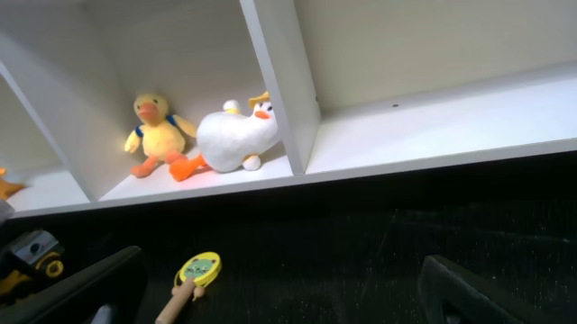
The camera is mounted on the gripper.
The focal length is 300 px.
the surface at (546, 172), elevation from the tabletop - 0mm
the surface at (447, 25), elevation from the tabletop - 169mm
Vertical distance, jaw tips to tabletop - 176mm
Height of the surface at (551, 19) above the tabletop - 144mm
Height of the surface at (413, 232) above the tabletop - 0mm
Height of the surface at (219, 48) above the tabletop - 226mm
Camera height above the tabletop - 246mm
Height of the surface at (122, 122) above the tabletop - 166mm
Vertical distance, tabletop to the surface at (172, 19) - 283mm
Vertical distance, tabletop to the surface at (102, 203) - 86mm
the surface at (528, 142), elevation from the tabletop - 86mm
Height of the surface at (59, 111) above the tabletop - 217mm
